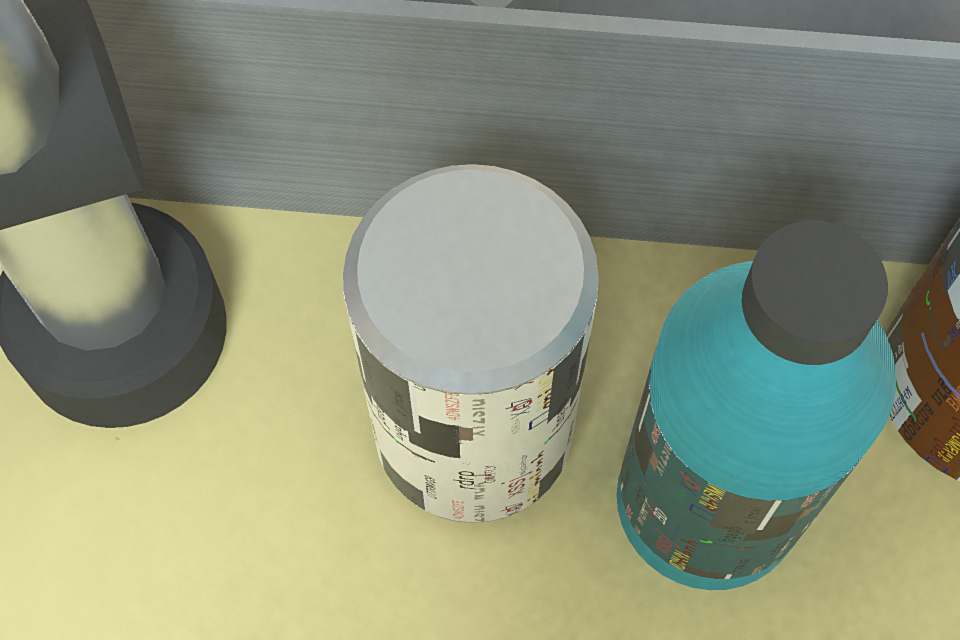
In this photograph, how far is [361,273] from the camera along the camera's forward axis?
1.138 feet

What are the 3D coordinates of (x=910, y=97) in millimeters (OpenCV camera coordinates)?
(125, -65, 395)

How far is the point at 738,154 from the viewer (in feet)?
1.41

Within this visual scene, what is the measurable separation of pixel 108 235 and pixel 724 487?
0.606 feet

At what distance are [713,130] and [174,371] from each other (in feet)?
0.61

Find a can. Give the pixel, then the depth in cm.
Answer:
[471,336], 33.9 cm

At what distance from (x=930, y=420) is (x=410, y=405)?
0.577 ft

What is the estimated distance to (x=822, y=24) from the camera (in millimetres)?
524

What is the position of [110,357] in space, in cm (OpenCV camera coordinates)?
(-11.7, 1.2, 43.2)

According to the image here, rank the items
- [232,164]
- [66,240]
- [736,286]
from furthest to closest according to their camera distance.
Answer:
[232,164], [66,240], [736,286]

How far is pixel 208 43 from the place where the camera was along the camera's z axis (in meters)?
0.40

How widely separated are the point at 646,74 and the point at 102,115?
0.515 ft

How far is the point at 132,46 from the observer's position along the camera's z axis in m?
0.41

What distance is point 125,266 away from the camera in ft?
1.32

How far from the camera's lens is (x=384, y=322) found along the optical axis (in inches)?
13.43

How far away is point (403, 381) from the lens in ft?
1.12

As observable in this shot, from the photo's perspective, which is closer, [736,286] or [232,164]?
[736,286]

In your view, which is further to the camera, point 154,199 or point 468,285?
point 154,199
